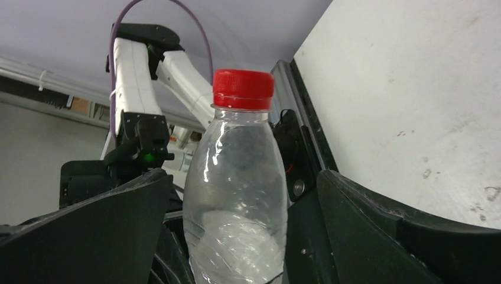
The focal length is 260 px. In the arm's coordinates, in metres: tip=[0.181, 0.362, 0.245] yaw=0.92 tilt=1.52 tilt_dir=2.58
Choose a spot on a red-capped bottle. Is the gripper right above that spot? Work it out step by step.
Red-capped bottle: at (235, 189)
Where the gripper would land: (459, 227)
Offset right in the image ≈ 0.021 m, after correcting for the viewing angle (in raw pixels, the point is left of the landing spot)
Offset up in the image ≈ -0.021 m, after correcting for the viewing angle (in raw pixels, the point is above the landing spot)
Image right, in the arm's axes = (cos(yaw), sin(yaw)) = (cos(0.92), sin(0.92)) = (0.606, 0.796)
Image up, in the arm's axes = (-sin(yaw), cos(yaw)) = (-0.796, 0.606)
Move = offset right × image right + offset up × image up = 0.021 × (0.606, 0.796) + (-0.021) × (-0.796, 0.606) = (0.029, 0.004) m
Goal = tip + move = (0.181, 0.362) + (0.029, 0.004) = (0.210, 0.366) m
Length of the move = √(0.029² + 0.004²) = 0.029 m
Lined up (within 0.02 m)? 0.029 ≥ 0.02, so no
